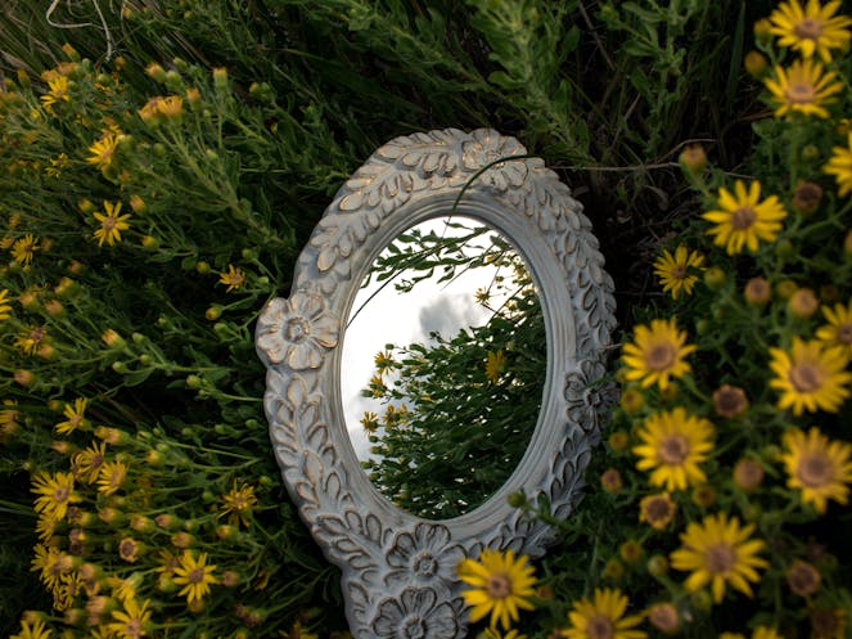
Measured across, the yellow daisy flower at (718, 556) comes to 28 mm.
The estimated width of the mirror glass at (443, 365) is 87 mm.
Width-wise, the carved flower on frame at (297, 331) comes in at 32 mm.
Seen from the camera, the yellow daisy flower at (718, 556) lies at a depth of 288 mm.
